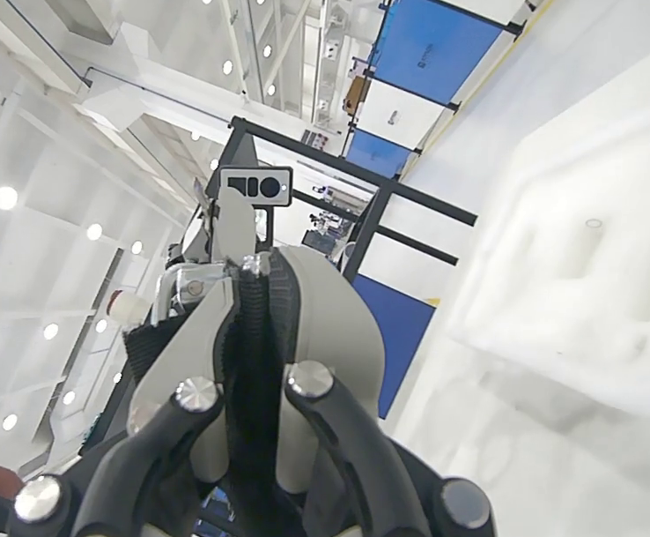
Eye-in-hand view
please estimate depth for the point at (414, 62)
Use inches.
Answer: Roughly 150.6 inches.
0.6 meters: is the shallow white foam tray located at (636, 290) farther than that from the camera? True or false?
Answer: false
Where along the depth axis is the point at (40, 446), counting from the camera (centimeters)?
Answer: Estimated at 505.7 centimeters.
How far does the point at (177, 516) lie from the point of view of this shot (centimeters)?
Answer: About 7.6 centimeters from the camera.
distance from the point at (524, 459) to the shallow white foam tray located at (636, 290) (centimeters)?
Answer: approx 15.8 centimeters
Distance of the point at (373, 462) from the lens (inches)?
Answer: Estimated at 2.8 inches.
